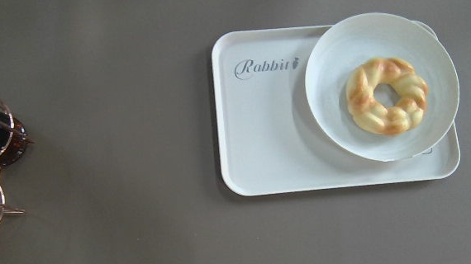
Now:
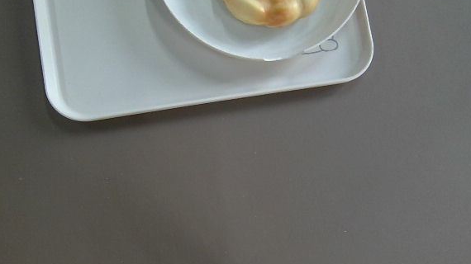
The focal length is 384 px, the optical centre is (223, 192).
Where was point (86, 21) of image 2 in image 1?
[249, 121]
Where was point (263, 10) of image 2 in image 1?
[383, 125]
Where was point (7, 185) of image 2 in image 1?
[185, 238]
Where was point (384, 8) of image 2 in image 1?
[466, 125]
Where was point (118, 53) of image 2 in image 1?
[271, 146]
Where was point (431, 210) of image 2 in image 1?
out of view
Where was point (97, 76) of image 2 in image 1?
[255, 162]
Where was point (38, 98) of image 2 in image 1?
[211, 175]
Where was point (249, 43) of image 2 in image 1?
[367, 145]
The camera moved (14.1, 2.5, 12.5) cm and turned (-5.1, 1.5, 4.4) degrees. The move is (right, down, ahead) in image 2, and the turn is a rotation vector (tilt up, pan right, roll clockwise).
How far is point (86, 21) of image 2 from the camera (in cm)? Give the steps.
Match in image 1: (249, 121)
Lens distortion: small
Corrected for the turn = (249, 121) rotated by (5.1, -1.5, -4.4) degrees = (232, 84)
Parallax in x = 232 - 86 = 146 px
Pixels from centre = 232 - 223 = 9 px
Depth = (focal length * move right - pixels from centre * move ahead) / parallax = (384 * 14.1 - 9 * 12.5) / 146 = (5414.4 - 112.5) / 146 = 5301.9 / 146 = 36.3 cm
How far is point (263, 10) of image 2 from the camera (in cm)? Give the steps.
Match in image 1: (383, 125)
Lens distortion: small
Corrected for the turn = (383, 125) rotated by (5.1, -1.5, -4.4) degrees = (368, 78)
Parallax in x = 368 - 263 = 105 px
Pixels from centre = 368 - 223 = 145 px
Depth = (focal length * move right - pixels from centre * move ahead) / parallax = (384 * 14.1 - 145 * 12.5) / 105 = (5414.4 - 1812.5) / 105 = 3601.9 / 105 = 34.3 cm
